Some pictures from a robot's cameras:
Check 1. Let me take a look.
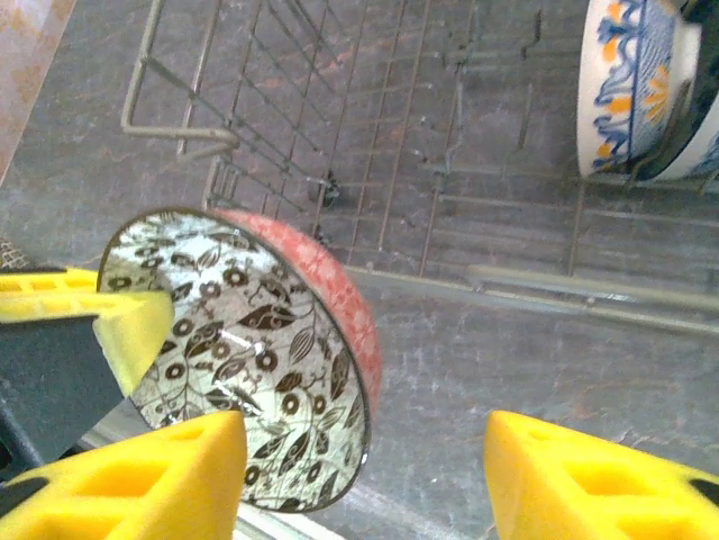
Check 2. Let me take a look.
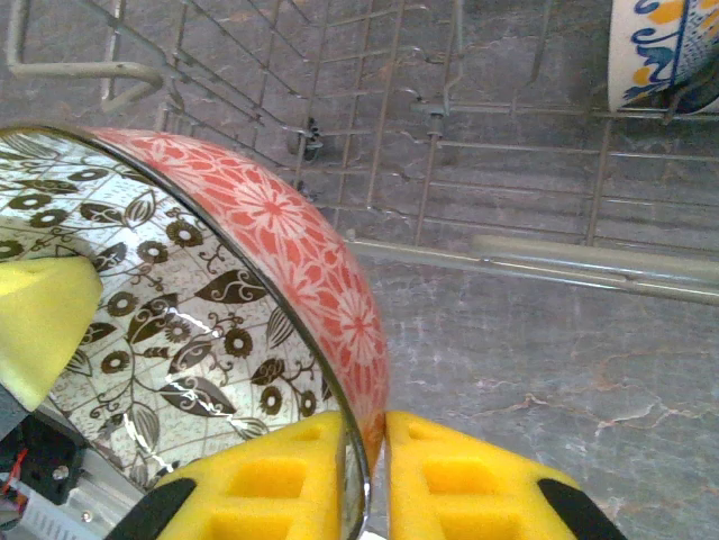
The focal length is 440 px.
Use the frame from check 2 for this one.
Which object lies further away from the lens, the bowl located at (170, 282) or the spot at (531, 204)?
spot at (531, 204)
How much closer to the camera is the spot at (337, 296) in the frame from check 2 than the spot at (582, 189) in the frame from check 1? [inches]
10.8
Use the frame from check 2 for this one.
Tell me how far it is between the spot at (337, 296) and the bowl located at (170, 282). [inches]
3.4
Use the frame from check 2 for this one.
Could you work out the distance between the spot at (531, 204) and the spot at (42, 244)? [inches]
11.4
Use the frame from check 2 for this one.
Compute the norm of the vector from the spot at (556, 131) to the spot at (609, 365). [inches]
6.6
